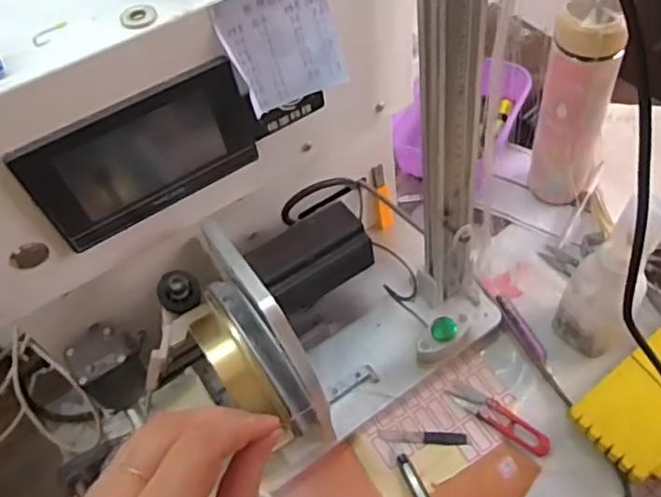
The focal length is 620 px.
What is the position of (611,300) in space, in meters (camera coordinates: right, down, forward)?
(0.242, 0.045, 0.506)

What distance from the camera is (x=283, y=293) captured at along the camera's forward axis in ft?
1.756

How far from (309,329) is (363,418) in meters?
0.106

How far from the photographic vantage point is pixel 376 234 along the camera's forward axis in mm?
666

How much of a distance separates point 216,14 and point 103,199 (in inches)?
6.86

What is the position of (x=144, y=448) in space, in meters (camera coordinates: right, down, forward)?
(-0.079, 0.087, 0.276)

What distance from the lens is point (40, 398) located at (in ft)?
2.005

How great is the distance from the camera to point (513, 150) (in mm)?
725

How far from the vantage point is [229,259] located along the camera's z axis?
1.401 ft

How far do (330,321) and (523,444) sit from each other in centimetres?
21.1

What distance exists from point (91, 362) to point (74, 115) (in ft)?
0.711

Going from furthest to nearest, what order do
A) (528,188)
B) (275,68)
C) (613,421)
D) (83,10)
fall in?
(528,188)
(613,421)
(275,68)
(83,10)

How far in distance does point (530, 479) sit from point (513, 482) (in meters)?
0.015

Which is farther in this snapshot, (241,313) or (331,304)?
(331,304)

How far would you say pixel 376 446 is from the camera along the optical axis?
0.538m

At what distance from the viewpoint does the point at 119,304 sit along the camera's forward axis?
533 millimetres

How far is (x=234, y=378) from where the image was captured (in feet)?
1.320

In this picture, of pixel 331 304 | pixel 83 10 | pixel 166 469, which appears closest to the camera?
pixel 166 469

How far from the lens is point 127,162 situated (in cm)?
49.5

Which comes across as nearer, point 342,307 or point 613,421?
point 613,421

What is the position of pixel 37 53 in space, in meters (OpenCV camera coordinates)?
(-0.154, -0.104, 0.354)

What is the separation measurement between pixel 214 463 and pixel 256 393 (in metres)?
0.145

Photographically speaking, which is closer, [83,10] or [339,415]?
[83,10]
